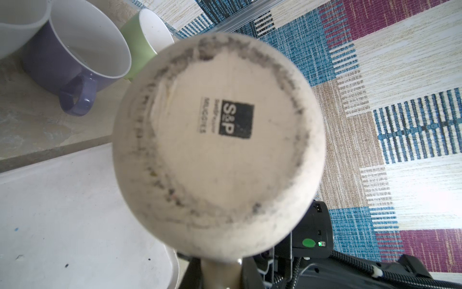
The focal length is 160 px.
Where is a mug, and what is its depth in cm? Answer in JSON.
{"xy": [60, 59], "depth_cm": 16.6}
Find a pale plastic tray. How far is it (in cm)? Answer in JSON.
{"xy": [68, 221], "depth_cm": 19.4}
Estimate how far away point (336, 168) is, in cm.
54.0
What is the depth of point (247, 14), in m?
0.573
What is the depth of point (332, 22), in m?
0.494
